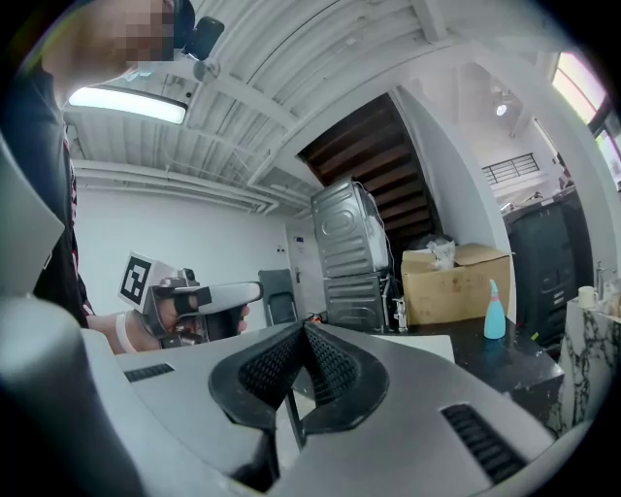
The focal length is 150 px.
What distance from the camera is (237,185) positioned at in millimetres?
2280

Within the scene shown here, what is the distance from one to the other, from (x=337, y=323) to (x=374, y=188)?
183.4 centimetres

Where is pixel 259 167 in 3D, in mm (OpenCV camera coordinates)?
(-661, -1050, 1715)

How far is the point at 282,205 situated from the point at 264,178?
85.6 cm

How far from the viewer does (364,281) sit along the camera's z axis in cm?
107.9

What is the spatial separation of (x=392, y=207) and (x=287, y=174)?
72.65 inches

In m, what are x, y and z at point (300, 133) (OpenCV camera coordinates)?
(-0.109, -1.253, 1.363)

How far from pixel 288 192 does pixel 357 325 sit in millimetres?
2173

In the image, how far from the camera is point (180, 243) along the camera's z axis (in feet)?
5.47

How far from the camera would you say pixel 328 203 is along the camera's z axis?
1.34 m

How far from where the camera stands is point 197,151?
1458 mm

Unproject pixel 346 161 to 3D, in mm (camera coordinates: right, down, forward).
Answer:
(486, -1148, 1754)

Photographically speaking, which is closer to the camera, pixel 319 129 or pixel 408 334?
pixel 408 334

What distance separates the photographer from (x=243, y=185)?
2.30m

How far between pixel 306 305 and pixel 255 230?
182.1cm

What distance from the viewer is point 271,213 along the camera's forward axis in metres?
2.98

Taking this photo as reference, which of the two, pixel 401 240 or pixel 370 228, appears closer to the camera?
pixel 370 228

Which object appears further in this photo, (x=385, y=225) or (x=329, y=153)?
(x=385, y=225)

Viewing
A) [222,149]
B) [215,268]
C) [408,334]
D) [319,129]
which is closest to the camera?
[408,334]

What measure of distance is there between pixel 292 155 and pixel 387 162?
1.22m

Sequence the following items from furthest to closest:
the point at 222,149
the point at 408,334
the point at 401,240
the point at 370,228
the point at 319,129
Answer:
1. the point at 401,240
2. the point at 222,149
3. the point at 319,129
4. the point at 370,228
5. the point at 408,334

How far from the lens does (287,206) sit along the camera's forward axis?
3143 mm

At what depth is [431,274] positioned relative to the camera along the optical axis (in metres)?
0.58
